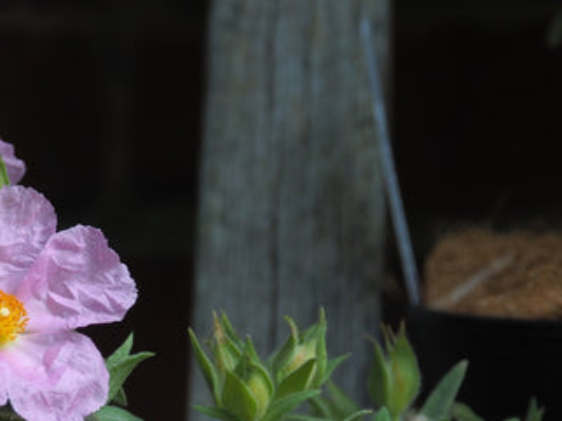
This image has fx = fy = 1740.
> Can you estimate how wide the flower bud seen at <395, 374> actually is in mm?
12 millimetres.
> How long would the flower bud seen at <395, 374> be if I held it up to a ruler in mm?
22 millimetres.
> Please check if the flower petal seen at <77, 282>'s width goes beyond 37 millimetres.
No.
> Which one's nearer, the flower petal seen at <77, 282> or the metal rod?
The flower petal.
